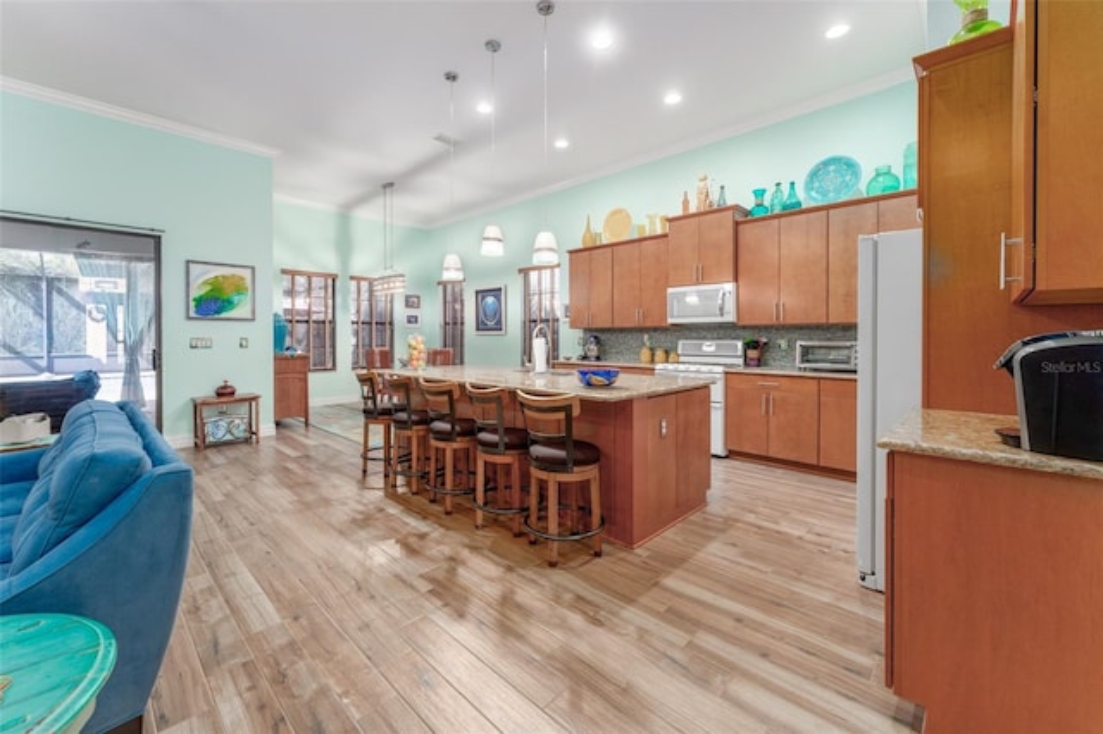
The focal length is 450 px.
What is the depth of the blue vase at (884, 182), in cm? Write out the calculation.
Endpoints: (866, 185), (900, 184)
True size: about 29.7 cm
Size in pixels = sqrt((900 - 866)^2 + (185 - 184)^2) = 34 px
Depth = focal length * true size / size in pixels = 450 * 29.7 / 34 = 393.1 cm
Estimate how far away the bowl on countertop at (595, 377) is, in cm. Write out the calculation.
Endpoints: (576, 374), (619, 374)
True size: about 27.3 cm
Size in pixels = 619 - 576 = 43 px
Depth = focal length * true size / size in pixels = 450 * 27.3 / 43 = 285.7 cm
